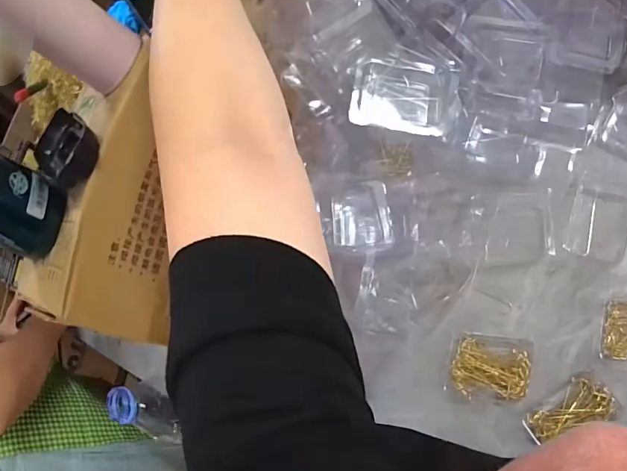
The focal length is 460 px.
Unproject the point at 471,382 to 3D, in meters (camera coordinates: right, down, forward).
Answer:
(0.137, 0.138, 0.386)

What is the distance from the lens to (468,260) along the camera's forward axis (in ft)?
1.398

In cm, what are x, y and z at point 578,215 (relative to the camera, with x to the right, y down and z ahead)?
(24.8, -1.4, 38.1)

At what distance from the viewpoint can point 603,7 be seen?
36.0 cm

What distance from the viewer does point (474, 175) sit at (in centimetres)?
43.1

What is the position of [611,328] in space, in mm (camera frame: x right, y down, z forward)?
(251, 90, 331)

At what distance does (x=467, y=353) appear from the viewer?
1.280 ft

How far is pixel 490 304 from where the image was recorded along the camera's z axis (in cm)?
40.5

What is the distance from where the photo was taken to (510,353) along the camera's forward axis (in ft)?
1.219

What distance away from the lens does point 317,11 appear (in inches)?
16.95

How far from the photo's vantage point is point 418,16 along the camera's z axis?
41.2 cm

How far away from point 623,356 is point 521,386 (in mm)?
95

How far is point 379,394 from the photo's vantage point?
0.423m
